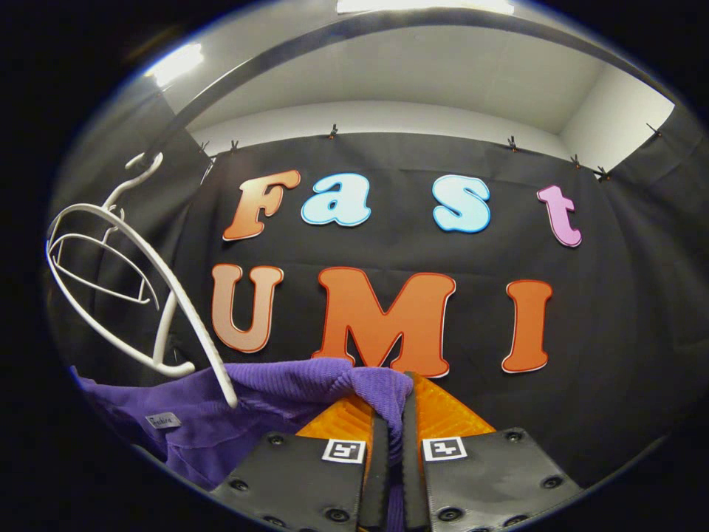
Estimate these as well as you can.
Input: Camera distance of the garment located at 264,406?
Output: 11.2 cm.
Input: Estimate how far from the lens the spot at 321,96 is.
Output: 167.0 cm.
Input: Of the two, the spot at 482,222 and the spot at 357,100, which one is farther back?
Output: The spot at 357,100.
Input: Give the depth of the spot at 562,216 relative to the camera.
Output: 59.4 cm.
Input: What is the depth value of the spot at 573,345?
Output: 45.7 cm.
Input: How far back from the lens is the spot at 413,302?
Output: 61.0 cm.
